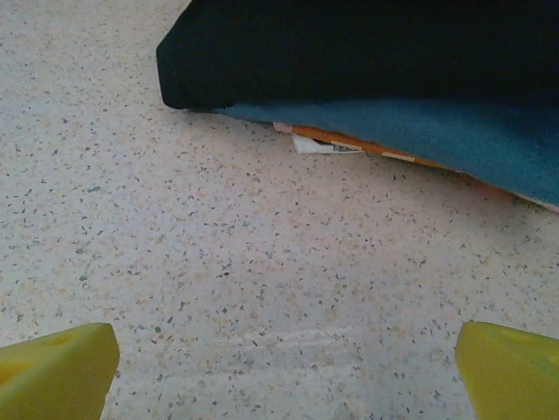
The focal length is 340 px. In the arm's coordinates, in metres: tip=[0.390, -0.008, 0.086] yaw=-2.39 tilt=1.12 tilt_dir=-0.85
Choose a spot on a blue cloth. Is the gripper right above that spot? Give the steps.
Blue cloth: pixel (503, 144)
Going straight down, the gripper lands at: (272, 394)
Offset right in the image ≈ 0.113 m
Offset up in the image ≈ 0.104 m
Image right, in the arm's axes = (cos(yaw), sin(yaw)) = (cos(-2.39), sin(-2.39)) = (-0.731, -0.683)
Image up, in the arm's axes = (-sin(yaw), cos(yaw)) = (0.683, -0.731)
Move = offset right * image right + offset up * image up = 0.113 * (-0.731, -0.683) + 0.104 * (0.683, -0.731) = (-0.012, -0.153) m
Target = tip + move = (0.390, -0.008) + (-0.012, -0.153) = (0.378, -0.161) m
Distance to move = sqrt((-0.012)^2 + (-0.153)^2) = 0.153 m
Lined up (within 0.02 m)? 0.153 >= 0.02, so no
